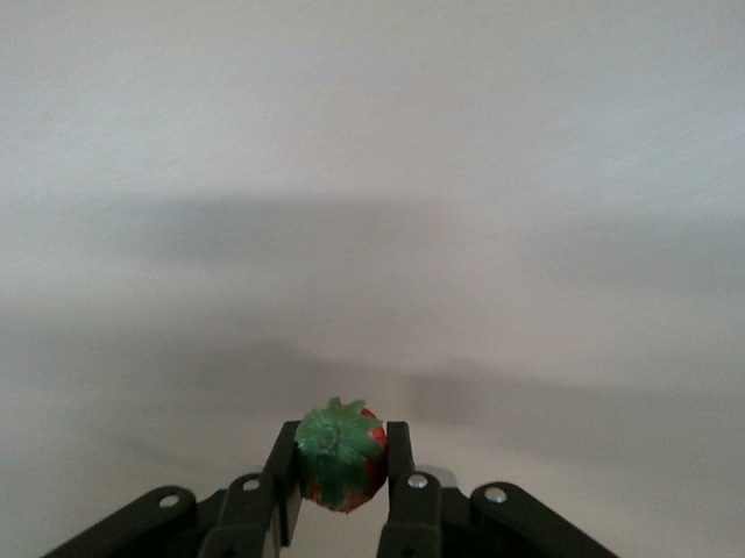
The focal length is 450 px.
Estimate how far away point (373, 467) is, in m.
0.134
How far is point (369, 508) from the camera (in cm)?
22.7
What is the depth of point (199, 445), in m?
0.246
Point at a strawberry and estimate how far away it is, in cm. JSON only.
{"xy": [340, 460], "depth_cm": 13.4}
